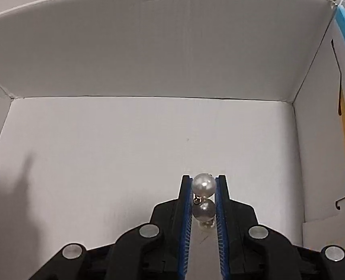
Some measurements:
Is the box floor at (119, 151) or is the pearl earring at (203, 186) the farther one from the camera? box floor
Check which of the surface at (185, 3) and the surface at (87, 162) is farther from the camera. surface at (87, 162)
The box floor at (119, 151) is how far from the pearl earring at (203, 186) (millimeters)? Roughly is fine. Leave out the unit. 125
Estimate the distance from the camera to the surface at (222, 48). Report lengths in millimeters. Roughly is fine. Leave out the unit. 170
